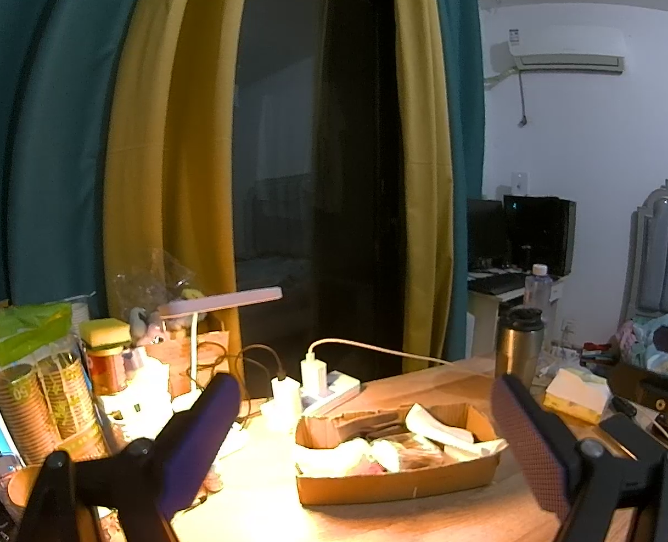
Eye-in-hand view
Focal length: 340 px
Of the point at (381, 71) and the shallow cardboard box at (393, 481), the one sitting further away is the point at (381, 71).
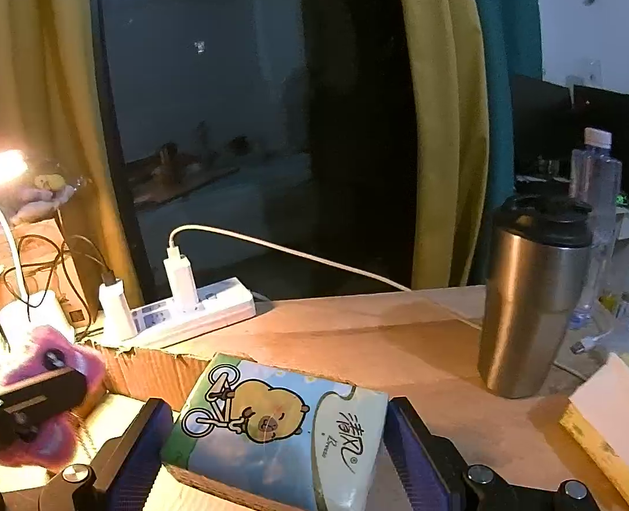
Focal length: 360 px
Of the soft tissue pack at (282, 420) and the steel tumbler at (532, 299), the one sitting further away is the steel tumbler.
